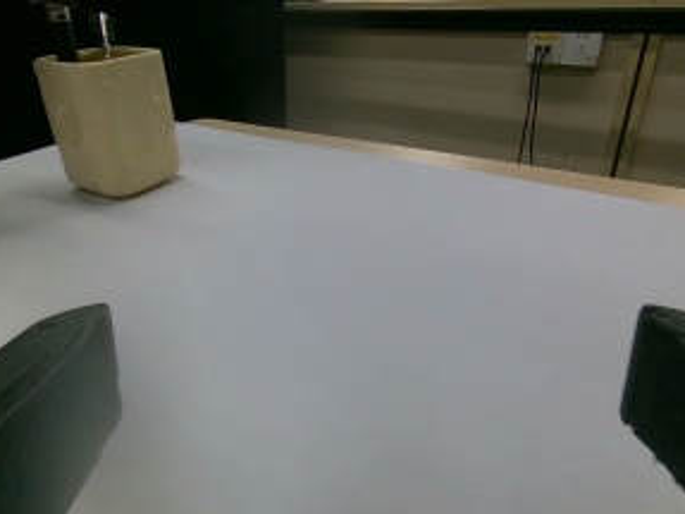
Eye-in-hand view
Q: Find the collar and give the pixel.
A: Collar not visible.
